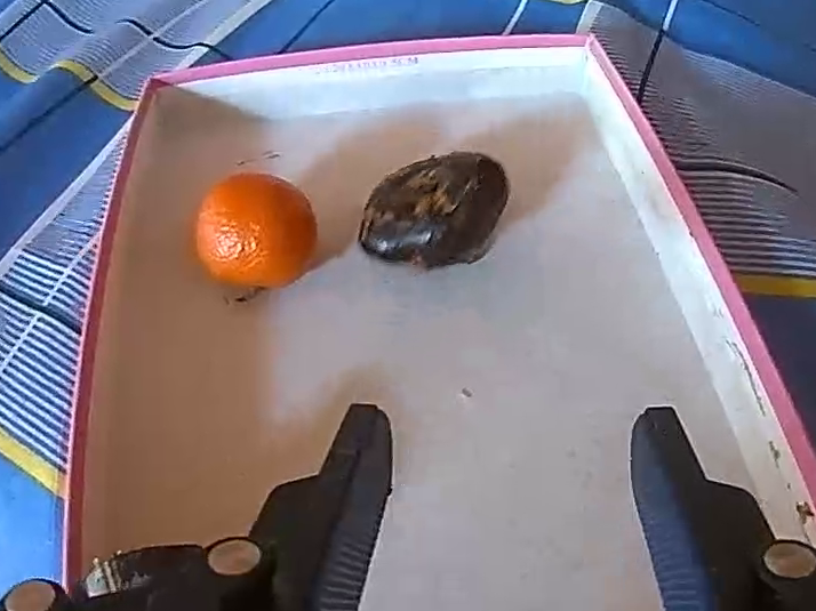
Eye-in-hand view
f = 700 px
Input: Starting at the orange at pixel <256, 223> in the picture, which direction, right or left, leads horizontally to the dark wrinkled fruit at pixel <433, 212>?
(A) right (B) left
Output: A
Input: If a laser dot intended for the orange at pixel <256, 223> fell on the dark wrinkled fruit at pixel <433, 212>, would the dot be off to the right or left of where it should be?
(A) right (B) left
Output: A
